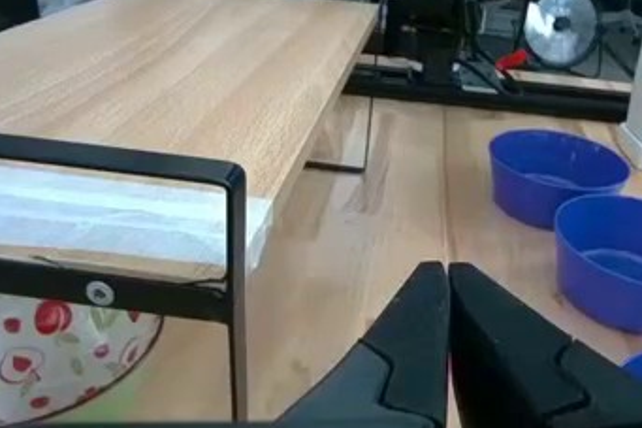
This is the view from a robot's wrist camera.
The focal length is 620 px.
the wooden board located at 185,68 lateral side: Left
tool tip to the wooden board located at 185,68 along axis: 22 cm
